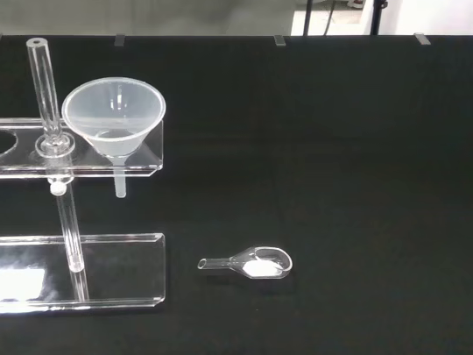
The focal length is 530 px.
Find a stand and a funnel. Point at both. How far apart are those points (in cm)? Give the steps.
Stand: at (71, 270), depth: about 60.7 cm
Funnel: at (114, 110), depth: about 50.4 cm
Difference across the image: about 18.4 cm
Depth difference = 60.7 - 50.4 = 10.3 cm
Distance = sqrt(difference across the image^2 + depth difference^2) = sqrt(18.4^2 + 10.3^2) = 21.1 cm
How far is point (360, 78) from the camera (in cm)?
95.0
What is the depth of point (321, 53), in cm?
101.5
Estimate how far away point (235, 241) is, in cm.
65.2
